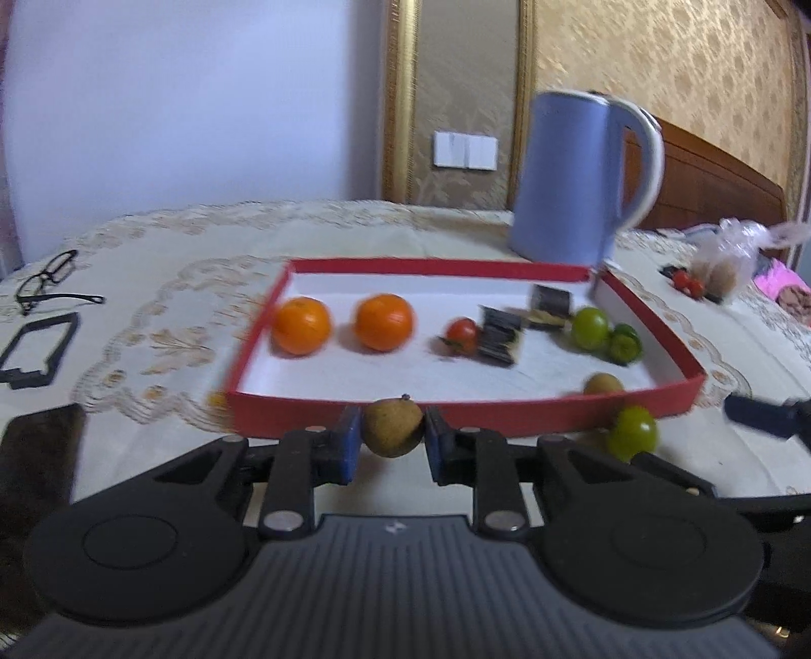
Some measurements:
If the green fruit seen at (634, 433) tows the red tomato seen at (460, 337) behind it, which way is the pair heading in the image, left or right? Answer: Right.
If the blue kettle is ranked as more distant from the camera than the red tomato seen at (460, 337), is that ranking correct or wrong? Answer: Correct.
If this photo were flipped upside down, would the red tomato seen at (460, 337) appear above the blue kettle? Answer: Yes.
If the green fruit seen at (634, 433) is ranked as less distant from the camera than the red tomato seen at (460, 337), is that ranking wrong or correct? Answer: Correct.
If the arm must stay on the far side of the green fruit seen at (634, 433) from the red tomato seen at (460, 337), which side of the green fruit seen at (634, 433) should it be on, left or right? Answer: Right.
